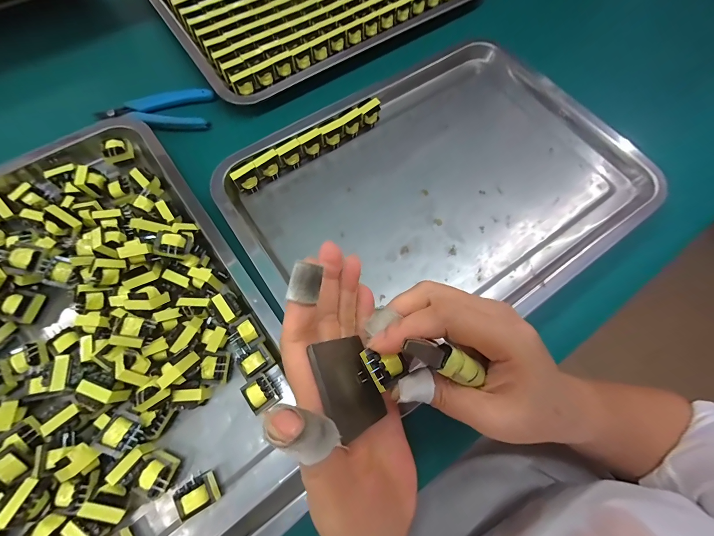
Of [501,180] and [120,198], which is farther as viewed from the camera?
[501,180]

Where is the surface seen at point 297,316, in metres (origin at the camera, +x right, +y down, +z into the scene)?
(-0.029, 0.024, 0.149)

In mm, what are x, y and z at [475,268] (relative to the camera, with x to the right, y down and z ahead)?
(109, 1, 277)

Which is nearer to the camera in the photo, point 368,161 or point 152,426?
point 152,426

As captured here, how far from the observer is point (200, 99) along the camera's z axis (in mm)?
332

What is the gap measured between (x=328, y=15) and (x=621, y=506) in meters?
0.524

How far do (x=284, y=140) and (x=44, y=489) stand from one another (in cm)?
31.3

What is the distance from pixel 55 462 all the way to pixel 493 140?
0.458 metres

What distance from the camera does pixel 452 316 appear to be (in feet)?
0.481

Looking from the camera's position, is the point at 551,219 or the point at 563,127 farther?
the point at 563,127

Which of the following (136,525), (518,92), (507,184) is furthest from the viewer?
(518,92)

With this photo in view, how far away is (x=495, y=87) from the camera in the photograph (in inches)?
14.06

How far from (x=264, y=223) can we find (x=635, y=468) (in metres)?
0.379

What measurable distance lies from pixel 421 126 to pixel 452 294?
23.4 centimetres

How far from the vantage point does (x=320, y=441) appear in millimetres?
110

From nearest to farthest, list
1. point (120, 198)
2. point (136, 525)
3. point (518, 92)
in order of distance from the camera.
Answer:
point (136, 525)
point (120, 198)
point (518, 92)

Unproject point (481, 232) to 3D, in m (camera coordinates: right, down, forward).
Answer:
(0.121, -0.034, 0.292)

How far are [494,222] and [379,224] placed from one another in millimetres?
113

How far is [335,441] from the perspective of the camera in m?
0.116

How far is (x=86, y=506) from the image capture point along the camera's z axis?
0.619 ft

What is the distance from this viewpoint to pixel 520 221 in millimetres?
296

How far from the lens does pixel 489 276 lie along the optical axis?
27.4 cm

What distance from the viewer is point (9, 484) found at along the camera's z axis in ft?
0.618
